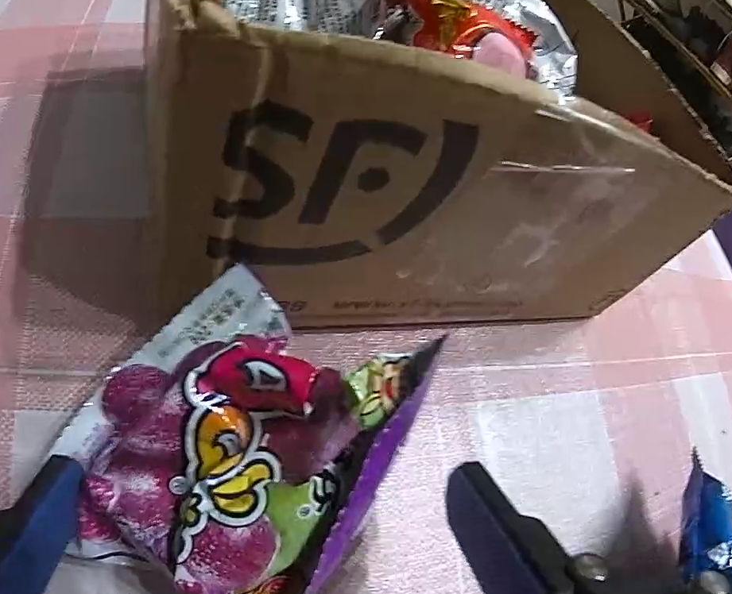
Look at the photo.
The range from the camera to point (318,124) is 10.2 centimeters.
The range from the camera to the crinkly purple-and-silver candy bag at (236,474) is 11.5 centimeters.
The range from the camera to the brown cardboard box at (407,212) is 13.7 centimeters.
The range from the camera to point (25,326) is 15.6 centimeters.
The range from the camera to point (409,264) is 16.5 centimeters.
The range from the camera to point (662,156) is 13.6 centimeters.
